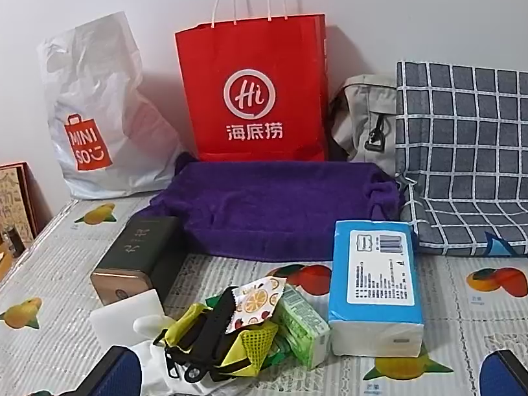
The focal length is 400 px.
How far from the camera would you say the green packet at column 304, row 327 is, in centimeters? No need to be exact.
35 cm
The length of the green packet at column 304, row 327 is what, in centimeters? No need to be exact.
7 cm
